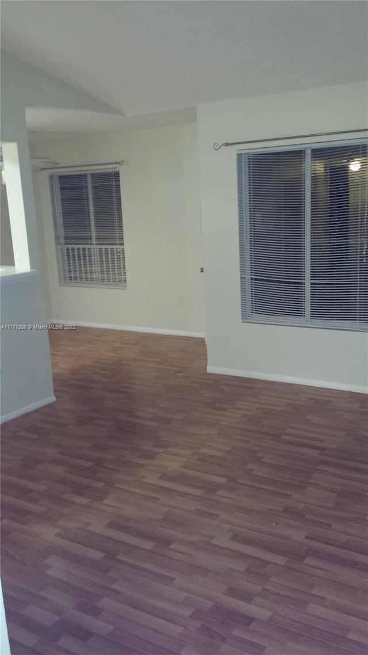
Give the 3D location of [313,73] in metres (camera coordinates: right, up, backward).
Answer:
(0.87, 1.71, -3.90)

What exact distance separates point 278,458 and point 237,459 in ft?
0.79

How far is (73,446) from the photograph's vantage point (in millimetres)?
3746

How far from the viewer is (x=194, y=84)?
4.30 m

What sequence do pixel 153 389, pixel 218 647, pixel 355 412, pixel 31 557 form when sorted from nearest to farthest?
pixel 218 647 → pixel 31 557 → pixel 355 412 → pixel 153 389

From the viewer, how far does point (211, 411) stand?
166 inches

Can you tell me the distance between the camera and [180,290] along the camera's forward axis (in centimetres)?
648

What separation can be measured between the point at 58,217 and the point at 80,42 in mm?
3719

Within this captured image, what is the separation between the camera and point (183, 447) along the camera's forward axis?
364 cm

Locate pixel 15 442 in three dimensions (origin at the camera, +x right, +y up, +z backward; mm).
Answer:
(-1125, -767, -3861)

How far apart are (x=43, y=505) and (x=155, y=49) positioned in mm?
2923

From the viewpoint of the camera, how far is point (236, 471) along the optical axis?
3279 millimetres

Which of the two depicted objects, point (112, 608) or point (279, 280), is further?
point (279, 280)

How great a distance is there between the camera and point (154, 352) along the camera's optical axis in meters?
5.92

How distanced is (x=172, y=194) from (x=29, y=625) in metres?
4.91

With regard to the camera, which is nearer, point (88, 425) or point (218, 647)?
point (218, 647)

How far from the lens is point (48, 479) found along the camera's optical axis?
3320 mm

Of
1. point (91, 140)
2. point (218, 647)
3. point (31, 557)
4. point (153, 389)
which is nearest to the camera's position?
point (218, 647)

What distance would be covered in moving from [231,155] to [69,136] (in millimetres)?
2809

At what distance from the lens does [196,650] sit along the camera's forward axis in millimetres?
1990

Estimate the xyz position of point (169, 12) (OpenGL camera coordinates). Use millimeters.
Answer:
(-81, 1809, -3318)

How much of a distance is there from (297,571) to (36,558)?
1139 mm

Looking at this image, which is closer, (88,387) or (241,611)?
(241,611)
